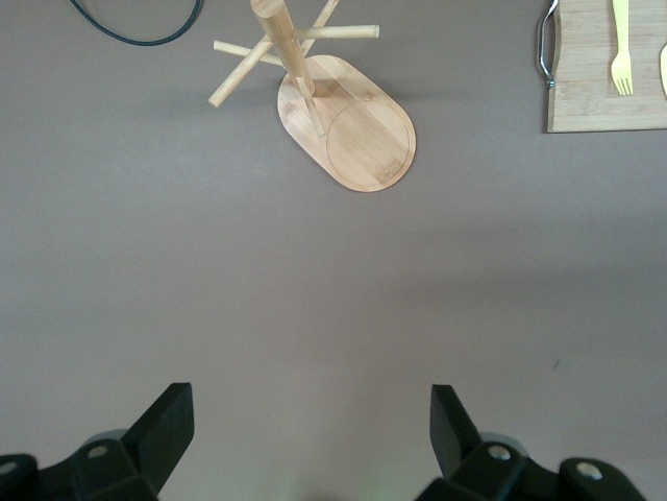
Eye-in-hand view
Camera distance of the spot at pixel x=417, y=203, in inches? Approximately 23.9 inches.
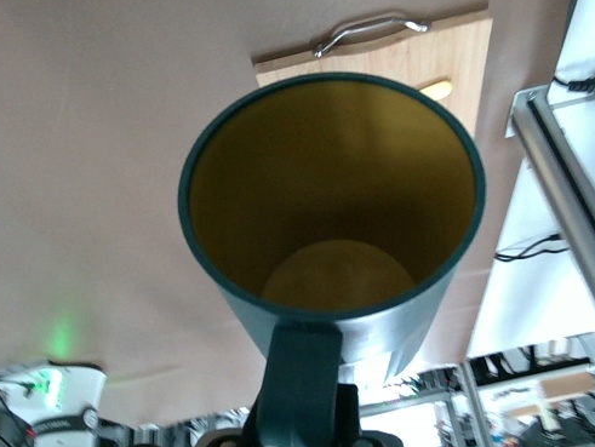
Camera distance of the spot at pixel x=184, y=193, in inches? Approximately 5.1 inches.
